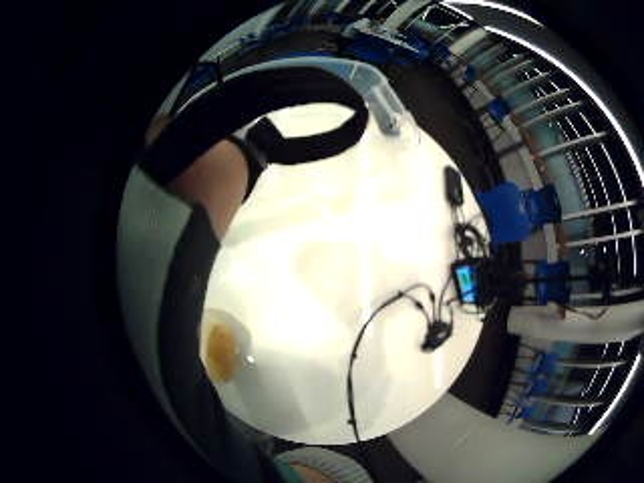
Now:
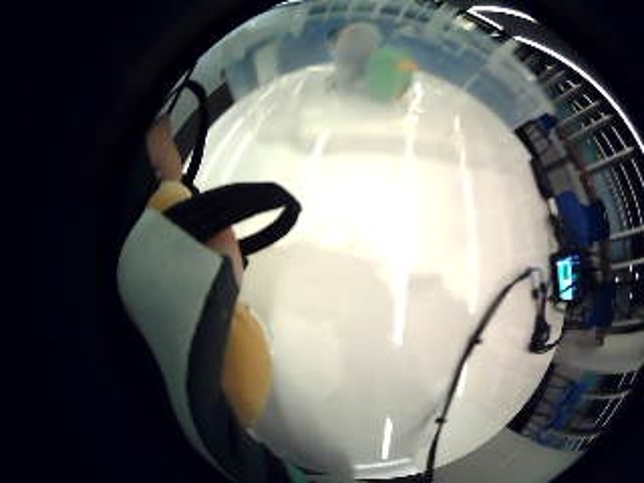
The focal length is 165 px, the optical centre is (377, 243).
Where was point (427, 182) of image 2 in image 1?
[295, 232]
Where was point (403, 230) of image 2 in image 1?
[277, 273]
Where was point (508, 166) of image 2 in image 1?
[397, 190]
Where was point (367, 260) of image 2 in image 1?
[258, 293]
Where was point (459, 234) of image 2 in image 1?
[319, 271]
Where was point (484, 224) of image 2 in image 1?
[345, 259]
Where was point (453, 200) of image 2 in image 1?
[316, 244]
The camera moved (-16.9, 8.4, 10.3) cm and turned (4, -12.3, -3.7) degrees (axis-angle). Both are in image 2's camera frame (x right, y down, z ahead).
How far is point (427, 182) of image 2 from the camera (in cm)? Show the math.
Same point in image 1: (295, 232)
Lens distortion: too large to triangulate
Estimated depth ≈ 22.9 cm
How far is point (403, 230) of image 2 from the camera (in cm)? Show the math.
Same point in image 1: (277, 273)
Lens distortion: too large to triangulate
Estimated depth ≈ 20.9 cm
